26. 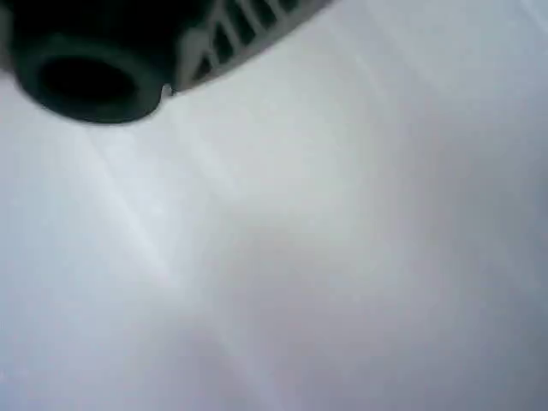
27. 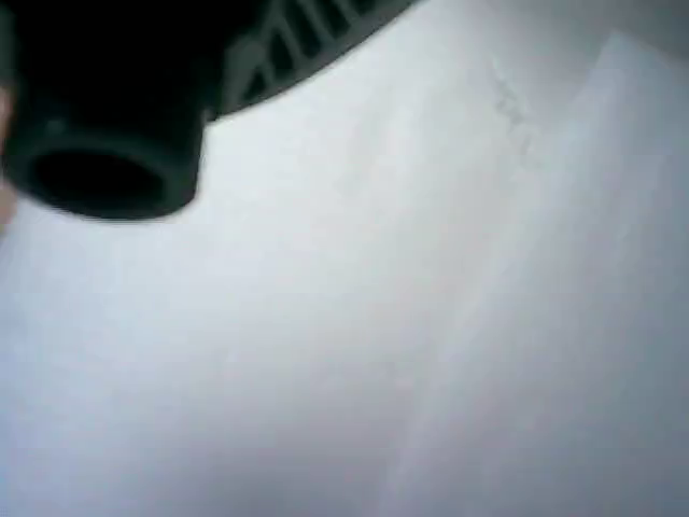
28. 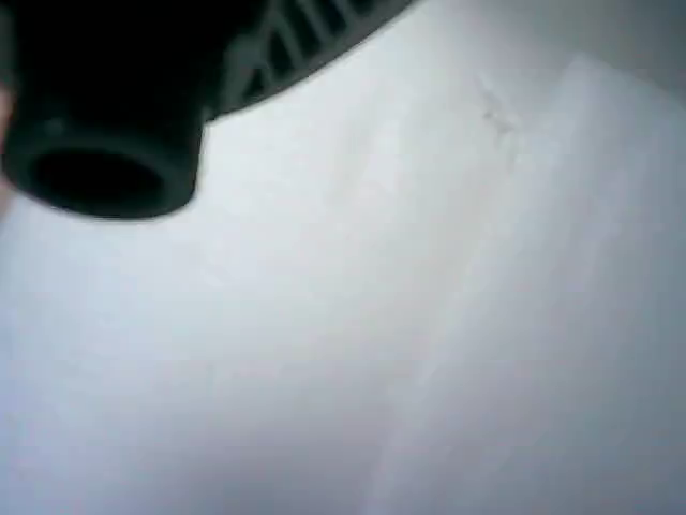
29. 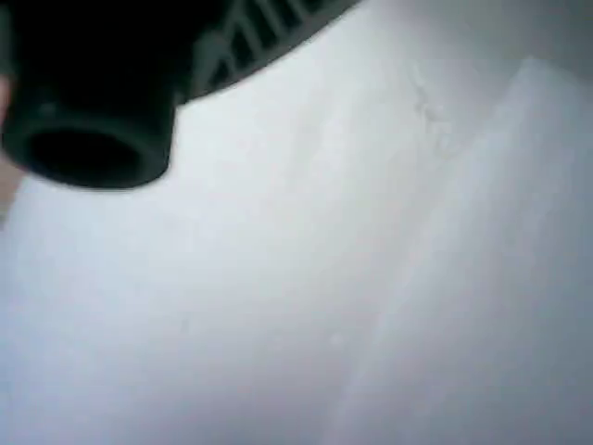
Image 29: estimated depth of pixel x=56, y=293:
214 millimetres.
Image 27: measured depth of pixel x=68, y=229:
203 millimetres.
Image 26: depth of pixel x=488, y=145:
179 millimetres.
